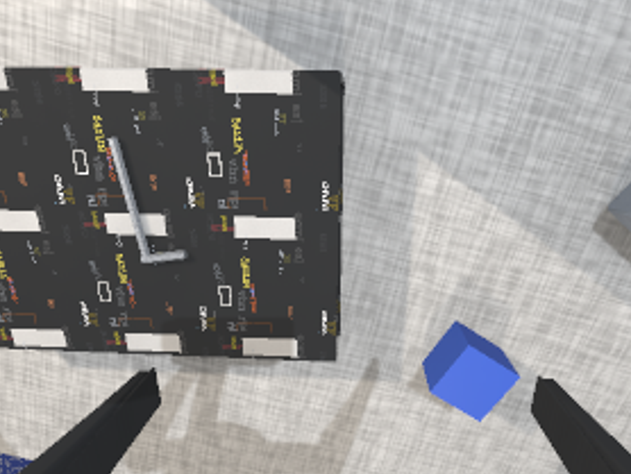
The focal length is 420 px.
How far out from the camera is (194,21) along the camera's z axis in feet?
0.774

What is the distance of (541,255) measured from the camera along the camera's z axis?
0.766 feet

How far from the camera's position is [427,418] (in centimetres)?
26.0

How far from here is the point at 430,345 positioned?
0.251 metres

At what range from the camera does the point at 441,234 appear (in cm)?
23.8

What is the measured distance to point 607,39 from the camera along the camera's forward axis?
213 mm

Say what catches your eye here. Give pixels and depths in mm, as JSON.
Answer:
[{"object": "cube", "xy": [468, 370], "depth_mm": 215}, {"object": "book", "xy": [191, 189], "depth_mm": 216}, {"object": "hex key", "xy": [135, 212], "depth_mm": 218}]

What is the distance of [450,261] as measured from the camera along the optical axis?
240 millimetres
